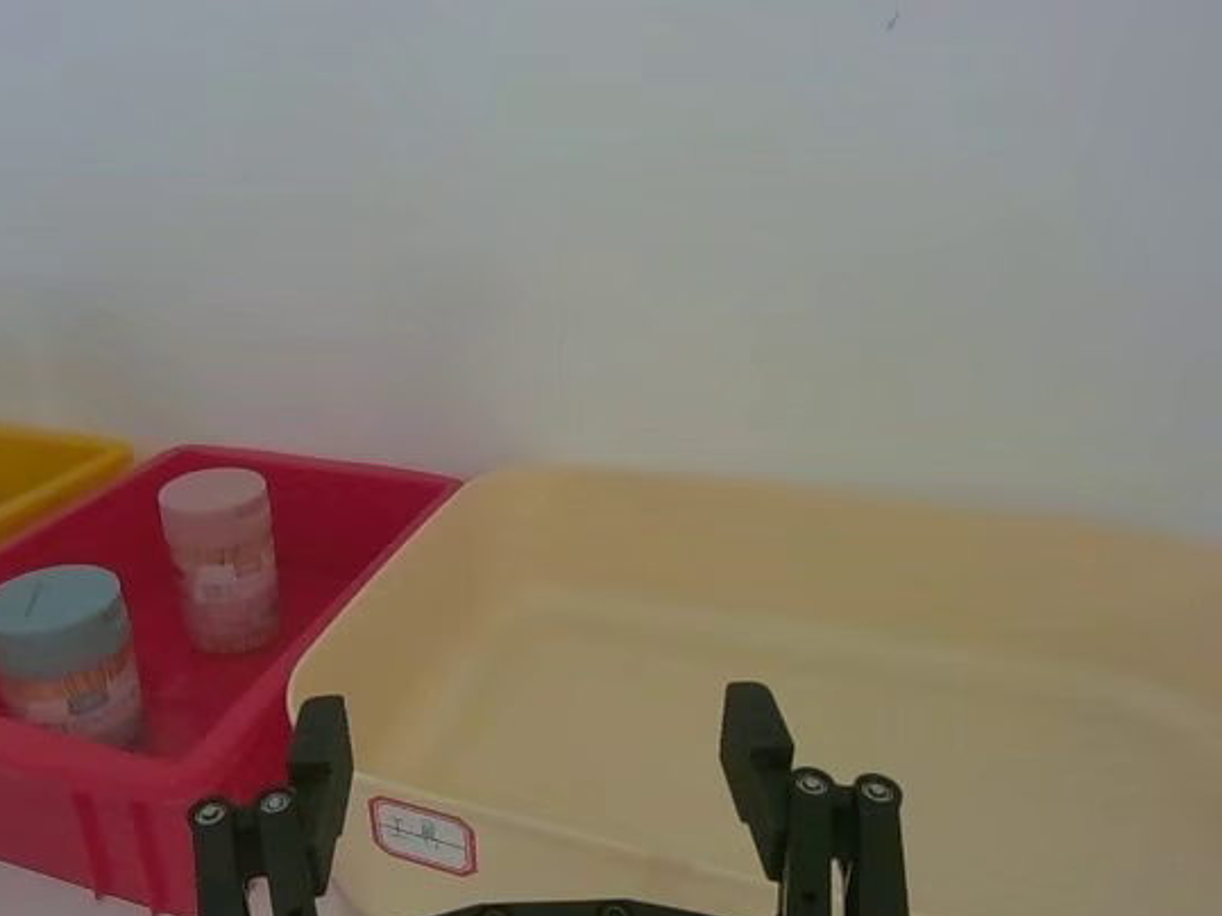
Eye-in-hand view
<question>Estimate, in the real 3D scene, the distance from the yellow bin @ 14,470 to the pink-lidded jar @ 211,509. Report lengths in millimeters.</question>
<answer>206</answer>
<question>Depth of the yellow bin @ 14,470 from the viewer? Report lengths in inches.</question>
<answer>20.8</answer>
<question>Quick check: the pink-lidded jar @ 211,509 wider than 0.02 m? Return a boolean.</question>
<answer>true</answer>
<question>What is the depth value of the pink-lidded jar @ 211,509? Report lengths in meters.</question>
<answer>0.402</answer>
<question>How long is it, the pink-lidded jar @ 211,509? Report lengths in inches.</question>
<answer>3.5</answer>
